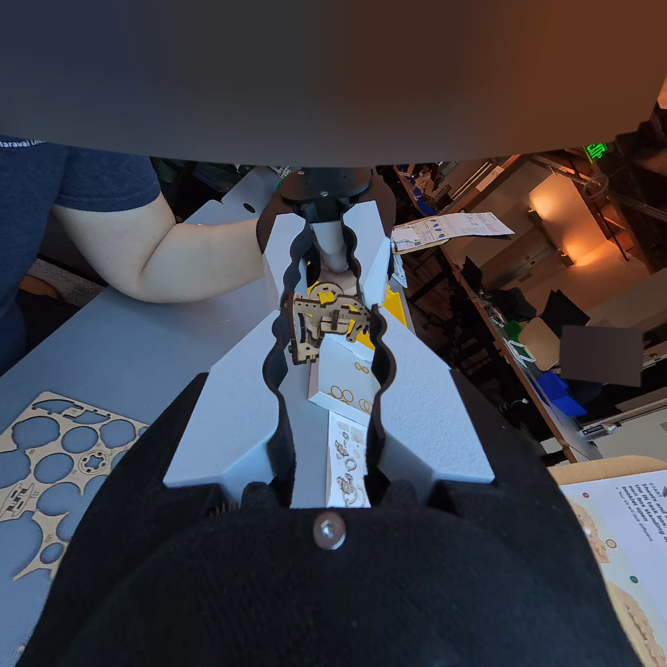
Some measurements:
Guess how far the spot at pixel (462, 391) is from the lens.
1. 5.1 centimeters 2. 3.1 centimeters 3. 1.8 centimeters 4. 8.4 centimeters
4
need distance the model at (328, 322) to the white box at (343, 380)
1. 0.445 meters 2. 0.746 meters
1
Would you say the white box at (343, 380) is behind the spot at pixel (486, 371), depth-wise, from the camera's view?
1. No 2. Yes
1
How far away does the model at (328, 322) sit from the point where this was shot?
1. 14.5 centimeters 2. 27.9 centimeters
1
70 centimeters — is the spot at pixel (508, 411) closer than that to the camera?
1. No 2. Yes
1
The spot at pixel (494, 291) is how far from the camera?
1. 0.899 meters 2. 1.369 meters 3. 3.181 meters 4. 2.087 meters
3
